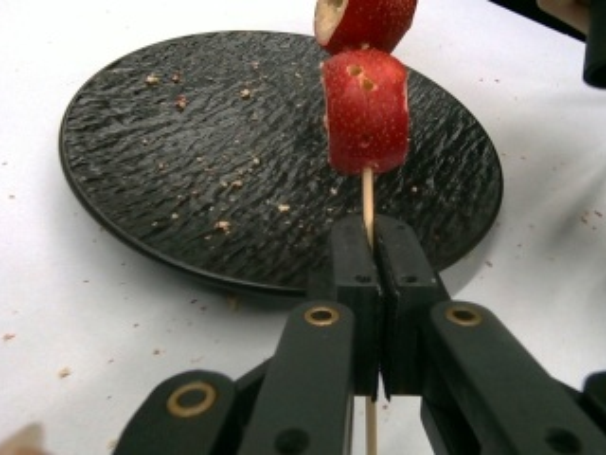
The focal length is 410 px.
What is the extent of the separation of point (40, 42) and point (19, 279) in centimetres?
19.2

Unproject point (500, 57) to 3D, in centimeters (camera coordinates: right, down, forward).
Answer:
(17.8, -15.3, 35.8)

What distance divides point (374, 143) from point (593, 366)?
0.14 m

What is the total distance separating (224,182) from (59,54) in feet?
0.55

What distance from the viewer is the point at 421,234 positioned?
169 millimetres

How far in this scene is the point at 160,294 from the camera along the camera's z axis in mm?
156

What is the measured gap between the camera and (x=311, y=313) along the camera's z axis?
0.241 ft

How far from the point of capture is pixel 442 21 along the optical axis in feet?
1.32

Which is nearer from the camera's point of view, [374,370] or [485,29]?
[374,370]

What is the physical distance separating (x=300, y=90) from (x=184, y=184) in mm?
109

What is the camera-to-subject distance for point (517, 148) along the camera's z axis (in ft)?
0.84

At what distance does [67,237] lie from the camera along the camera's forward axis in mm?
169

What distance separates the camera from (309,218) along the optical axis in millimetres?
177

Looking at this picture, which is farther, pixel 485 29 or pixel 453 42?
pixel 485 29

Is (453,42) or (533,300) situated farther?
(453,42)

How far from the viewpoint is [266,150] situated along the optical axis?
209 millimetres

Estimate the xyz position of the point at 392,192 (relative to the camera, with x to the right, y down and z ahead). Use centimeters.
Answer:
(4.3, -1.7, 19.6)
